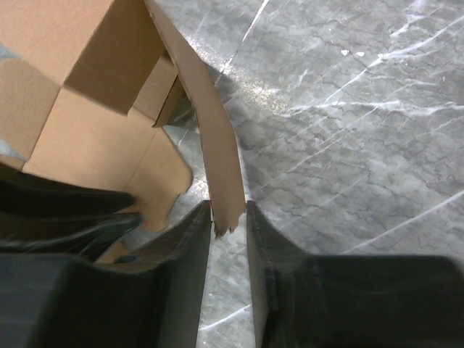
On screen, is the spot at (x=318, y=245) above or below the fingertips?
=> below
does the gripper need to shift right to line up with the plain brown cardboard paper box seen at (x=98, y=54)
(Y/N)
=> N
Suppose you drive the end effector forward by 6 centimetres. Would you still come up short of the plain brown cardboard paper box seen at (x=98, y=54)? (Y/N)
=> N
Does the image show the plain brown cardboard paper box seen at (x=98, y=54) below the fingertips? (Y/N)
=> N
